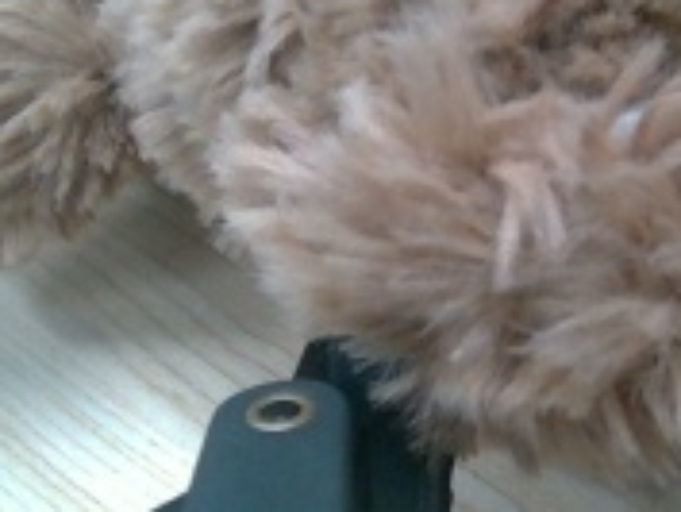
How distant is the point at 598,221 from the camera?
63mm

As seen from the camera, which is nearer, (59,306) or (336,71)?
(336,71)

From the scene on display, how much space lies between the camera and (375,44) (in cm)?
7.1

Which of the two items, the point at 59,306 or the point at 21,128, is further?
the point at 59,306

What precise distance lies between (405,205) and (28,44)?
0.339 ft

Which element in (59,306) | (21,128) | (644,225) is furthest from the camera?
(59,306)

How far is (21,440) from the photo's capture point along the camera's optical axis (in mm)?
184

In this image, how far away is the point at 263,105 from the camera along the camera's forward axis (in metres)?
0.08

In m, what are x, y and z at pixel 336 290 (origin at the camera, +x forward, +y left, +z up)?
(0.071, 0.000, -0.003)

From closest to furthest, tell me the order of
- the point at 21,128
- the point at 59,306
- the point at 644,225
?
the point at 644,225 < the point at 21,128 < the point at 59,306

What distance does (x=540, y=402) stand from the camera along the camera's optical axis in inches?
2.61

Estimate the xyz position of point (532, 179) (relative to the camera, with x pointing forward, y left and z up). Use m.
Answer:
(0.064, -0.015, 0.006)

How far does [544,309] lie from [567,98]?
1.7 centimetres

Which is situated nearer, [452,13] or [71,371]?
[452,13]

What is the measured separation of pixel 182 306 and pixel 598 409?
138 mm

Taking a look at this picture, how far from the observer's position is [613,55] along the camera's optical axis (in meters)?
0.07

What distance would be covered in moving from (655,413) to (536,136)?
0.02 meters

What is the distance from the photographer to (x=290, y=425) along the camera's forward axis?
72 mm

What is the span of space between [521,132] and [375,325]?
20mm

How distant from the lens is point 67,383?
0.19 m

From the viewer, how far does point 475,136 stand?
66mm

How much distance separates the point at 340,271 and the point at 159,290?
5.32 inches

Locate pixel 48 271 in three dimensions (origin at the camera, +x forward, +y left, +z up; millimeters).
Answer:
(223, 71, -4)
